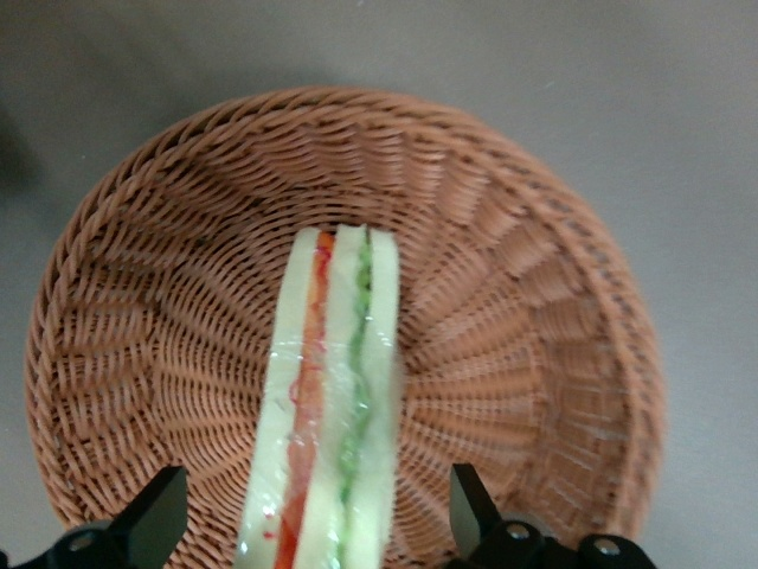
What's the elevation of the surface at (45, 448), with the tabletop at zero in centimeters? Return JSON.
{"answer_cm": 4.9}
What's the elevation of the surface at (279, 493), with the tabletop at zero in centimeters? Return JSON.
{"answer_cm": 10.7}
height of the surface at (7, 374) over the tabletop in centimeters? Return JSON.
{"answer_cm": 0.0}
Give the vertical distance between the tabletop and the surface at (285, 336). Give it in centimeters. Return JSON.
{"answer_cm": 7.2}
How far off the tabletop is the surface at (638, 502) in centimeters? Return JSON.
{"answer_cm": 5.7}
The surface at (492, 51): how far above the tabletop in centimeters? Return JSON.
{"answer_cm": 0.0}
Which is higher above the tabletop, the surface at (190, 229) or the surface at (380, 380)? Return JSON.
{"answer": "surface at (380, 380)"}
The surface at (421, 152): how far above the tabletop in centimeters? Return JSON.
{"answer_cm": 4.6}
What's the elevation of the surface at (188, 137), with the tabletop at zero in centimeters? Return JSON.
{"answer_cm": 5.3}
